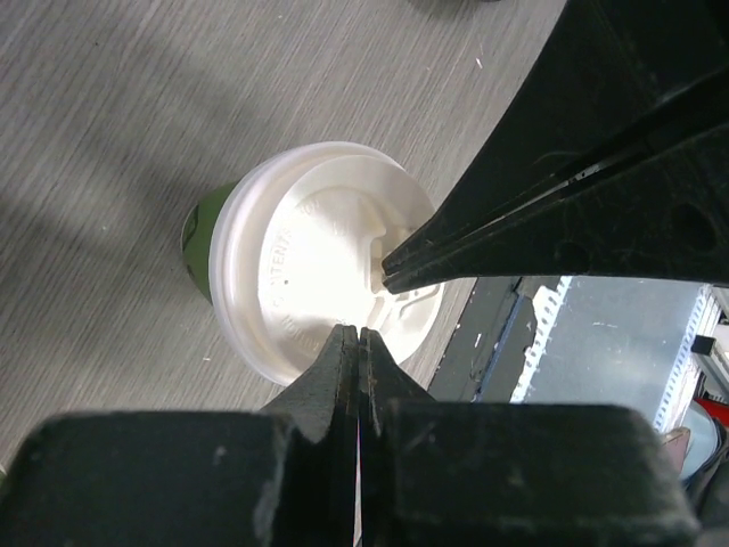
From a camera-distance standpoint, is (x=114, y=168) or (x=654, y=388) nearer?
(x=114, y=168)

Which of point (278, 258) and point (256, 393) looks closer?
point (278, 258)

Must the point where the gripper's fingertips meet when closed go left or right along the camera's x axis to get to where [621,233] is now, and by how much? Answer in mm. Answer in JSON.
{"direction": "right", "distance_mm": 51}

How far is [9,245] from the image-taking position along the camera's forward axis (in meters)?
0.19

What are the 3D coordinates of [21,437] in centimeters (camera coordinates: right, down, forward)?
(-15.6, 7.3, 20.0)

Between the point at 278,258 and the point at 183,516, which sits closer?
the point at 183,516

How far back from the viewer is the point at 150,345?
0.747ft

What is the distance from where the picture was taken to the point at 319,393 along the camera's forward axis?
0.09 meters

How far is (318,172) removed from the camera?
0.451 feet

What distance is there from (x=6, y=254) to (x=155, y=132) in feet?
0.27

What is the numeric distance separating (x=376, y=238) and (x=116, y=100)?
144mm

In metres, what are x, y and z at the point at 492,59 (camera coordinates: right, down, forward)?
(0.099, -0.168, 0.345)

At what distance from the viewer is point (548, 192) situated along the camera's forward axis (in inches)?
3.83

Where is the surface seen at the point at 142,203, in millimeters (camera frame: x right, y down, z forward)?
(-108, -35, 217)

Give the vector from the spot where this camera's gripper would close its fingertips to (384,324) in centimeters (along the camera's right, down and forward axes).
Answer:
(1.0, 0.0, 1.6)

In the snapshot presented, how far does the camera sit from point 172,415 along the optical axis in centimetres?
3.4

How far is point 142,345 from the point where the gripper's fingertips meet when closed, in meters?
0.14

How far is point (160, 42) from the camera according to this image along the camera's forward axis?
211 mm

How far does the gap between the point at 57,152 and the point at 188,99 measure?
0.06 metres

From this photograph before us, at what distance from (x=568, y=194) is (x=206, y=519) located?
0.09 meters

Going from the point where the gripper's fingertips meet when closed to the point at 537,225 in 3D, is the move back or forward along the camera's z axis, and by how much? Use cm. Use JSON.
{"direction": "back", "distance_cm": 4.8}

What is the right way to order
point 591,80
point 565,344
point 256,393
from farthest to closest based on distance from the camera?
point 565,344 > point 256,393 > point 591,80

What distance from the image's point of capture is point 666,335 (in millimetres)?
613

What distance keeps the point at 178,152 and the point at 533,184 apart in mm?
185

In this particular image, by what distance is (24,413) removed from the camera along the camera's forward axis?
0.656 ft

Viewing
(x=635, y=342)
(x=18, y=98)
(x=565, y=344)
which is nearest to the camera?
(x=18, y=98)
